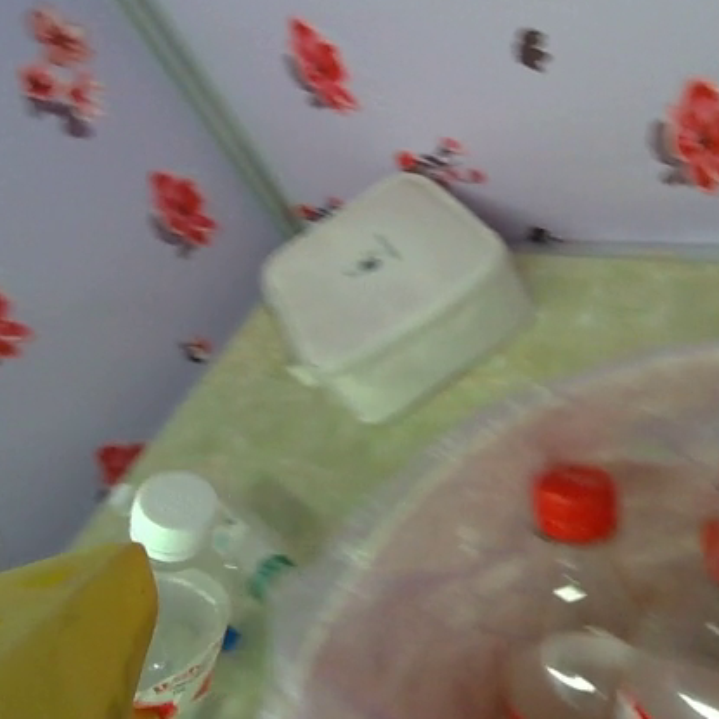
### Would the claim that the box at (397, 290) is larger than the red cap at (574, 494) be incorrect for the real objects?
no

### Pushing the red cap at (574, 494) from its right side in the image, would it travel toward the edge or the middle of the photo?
the middle

